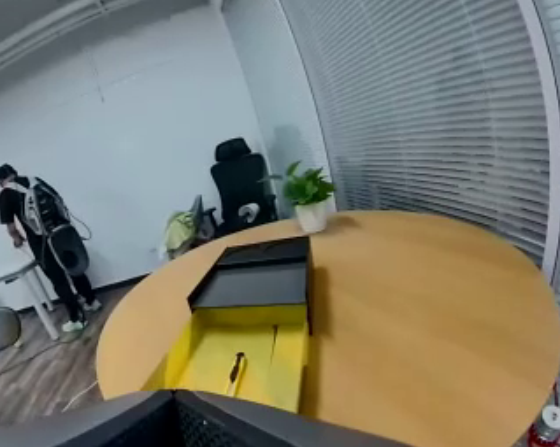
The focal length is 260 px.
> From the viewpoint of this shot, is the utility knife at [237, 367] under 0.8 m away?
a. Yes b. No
a.
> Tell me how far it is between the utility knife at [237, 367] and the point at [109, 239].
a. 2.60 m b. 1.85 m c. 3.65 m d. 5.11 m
a.
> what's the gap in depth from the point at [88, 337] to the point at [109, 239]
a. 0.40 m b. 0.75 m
b.
